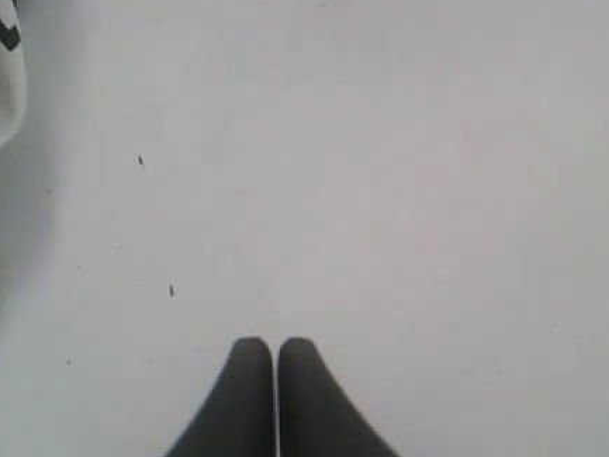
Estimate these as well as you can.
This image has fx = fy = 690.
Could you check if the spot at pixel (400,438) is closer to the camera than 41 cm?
yes
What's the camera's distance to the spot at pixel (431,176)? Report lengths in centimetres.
About 29.7 cm.
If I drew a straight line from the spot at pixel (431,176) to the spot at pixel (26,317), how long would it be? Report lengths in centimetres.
The distance is about 18.0 cm.
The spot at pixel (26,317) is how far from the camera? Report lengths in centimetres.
It's about 28.5 cm away.
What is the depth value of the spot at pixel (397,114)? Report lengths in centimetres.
Approximately 29.3 cm.
